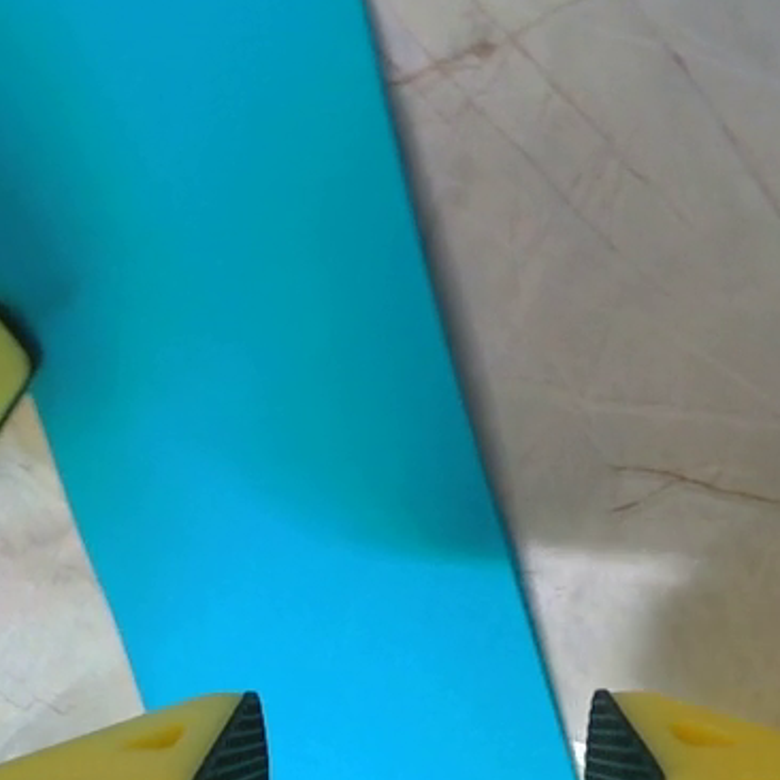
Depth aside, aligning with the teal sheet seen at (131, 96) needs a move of 4 cm left and 6 cm up.
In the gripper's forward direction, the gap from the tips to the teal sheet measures 5 cm.
